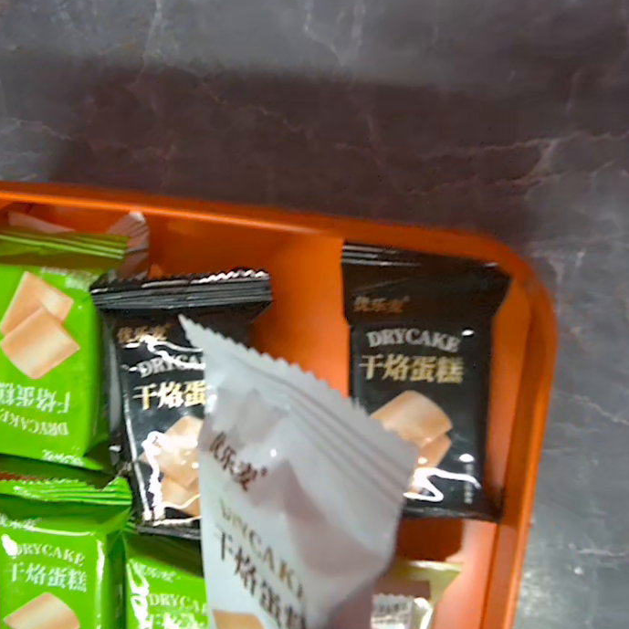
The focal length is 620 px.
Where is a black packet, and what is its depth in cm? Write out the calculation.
Position in the image: (420, 302)
Endpoints: (350, 378), (490, 384)
Apparent size = √((490 − 350)² + (384 − 378)²) = 140 px
Actual size ≈ 4.3 cm
Distance = focal length × actual size ÷ apparent size = 620 × 4.3 ÷ 140 = 19.0 cm
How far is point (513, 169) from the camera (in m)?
0.191
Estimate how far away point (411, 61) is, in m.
0.193
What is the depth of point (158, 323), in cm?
18.9
